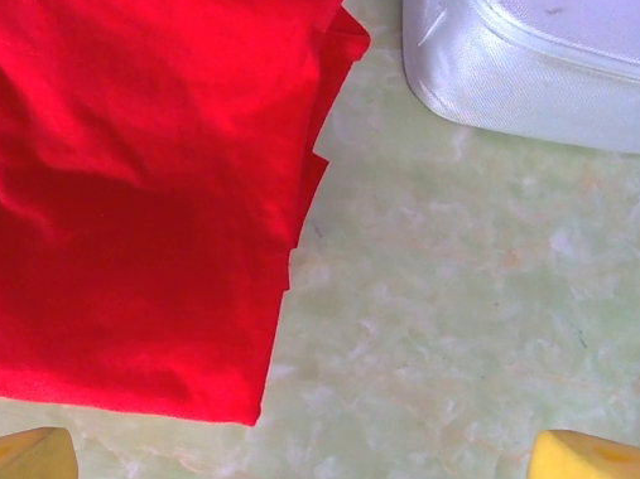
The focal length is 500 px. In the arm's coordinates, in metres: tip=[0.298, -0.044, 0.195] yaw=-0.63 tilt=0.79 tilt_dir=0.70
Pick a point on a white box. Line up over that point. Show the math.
White box: at (562, 53)
Where the gripper would land: (232, 406)
Offset right in the image ≈ 0.161 m
Offset up in the image ≈ 0.182 m
Image right, in the arm's axes = (cos(yaw), sin(yaw)) = (cos(-0.63), sin(-0.63)) = (0.808, -0.589)
Image up, in the arm's axes = (-sin(yaw), cos(yaw)) = (0.589, 0.808)
Move = offset right * image right + offset up * image up = 0.161 * (0.808, -0.589) + 0.182 * (0.589, 0.808) = (0.237, 0.052) m
New position = tip + move = (0.298, -0.044) + (0.237, 0.052) = (0.535, 0.008) m
Length of the move = sqrt(0.237^2 + 0.052^2) = 0.243 m
Lined up already (within 0.02 m)? 0.243 >= 0.02, so no
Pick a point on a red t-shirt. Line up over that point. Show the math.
Red t-shirt: at (94, 182)
Where the gripper would land: (232, 406)
Offset right in the image ≈ -0.062 m
Offset up in the image ≈ 0.087 m
Image right, in the arm's axes = (cos(yaw), sin(yaw)) = (cos(-0.63), sin(-0.63)) = (0.808, -0.589)
Image up, in the arm's axes = (-sin(yaw), cos(yaw)) = (0.589, 0.808)
Move = offset right * image right + offset up * image up = -0.062 * (0.808, -0.589) + 0.087 * (0.589, 0.808) = (0.001, 0.107) m
New position = tip + move = (0.298, -0.044) + (0.001, 0.107) = (0.299, 0.063) m
Length of the move = sqrt(0.001^2 + 0.107^2) = 0.107 m
Lined up already (within 0.02 m)? 0.107 >= 0.02, so no
